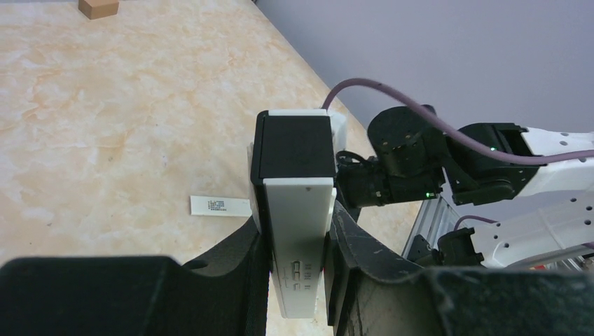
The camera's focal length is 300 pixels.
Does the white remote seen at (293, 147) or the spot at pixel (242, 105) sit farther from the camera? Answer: the spot at pixel (242, 105)
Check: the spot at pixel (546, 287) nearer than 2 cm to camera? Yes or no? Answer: no
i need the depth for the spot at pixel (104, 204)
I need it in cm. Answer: 35.3 cm
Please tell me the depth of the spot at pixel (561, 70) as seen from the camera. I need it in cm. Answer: 58.8 cm
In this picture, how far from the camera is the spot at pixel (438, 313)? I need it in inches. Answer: 1.4 in
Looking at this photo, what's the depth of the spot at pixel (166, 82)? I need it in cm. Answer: 49.7 cm
